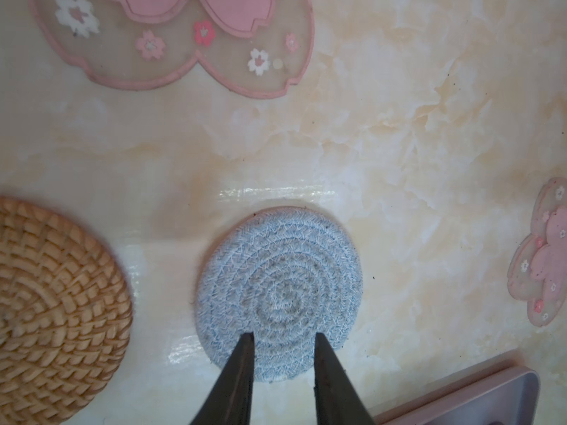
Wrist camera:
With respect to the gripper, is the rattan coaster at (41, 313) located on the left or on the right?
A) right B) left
B)

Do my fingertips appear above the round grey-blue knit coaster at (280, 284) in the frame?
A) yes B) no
B)

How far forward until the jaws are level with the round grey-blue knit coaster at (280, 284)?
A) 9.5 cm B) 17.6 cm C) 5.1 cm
C)

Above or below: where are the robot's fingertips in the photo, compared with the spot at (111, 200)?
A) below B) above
A)

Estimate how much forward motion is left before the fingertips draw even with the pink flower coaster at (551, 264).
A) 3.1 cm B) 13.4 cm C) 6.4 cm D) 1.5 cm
B)

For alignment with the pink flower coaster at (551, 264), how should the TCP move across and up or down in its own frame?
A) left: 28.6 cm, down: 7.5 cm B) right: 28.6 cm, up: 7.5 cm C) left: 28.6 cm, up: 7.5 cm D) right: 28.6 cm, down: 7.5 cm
D)

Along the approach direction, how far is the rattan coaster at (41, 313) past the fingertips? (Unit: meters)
0.014 m

